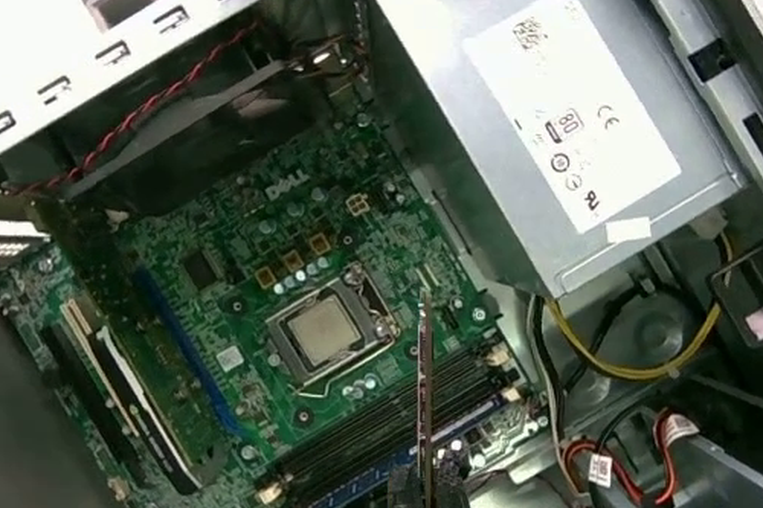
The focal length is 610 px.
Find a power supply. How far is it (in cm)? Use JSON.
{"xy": [437, 51], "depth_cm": 21.1}
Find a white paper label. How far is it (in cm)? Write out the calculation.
Pixel: (573, 95)
Edges: (514, 13), (631, 203)
Size in pixels = √((631 - 514)² + (203 - 13)²) = 223 px
Real size ≈ 7.8 cm
Distance = focal length × real size / size in pixels = 610 × 7.8 / 223 = 21.3 cm
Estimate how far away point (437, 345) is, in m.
0.353
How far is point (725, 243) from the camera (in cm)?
27.5
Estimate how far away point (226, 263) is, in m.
0.353
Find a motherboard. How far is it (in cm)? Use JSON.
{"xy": [205, 266], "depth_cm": 35.0}
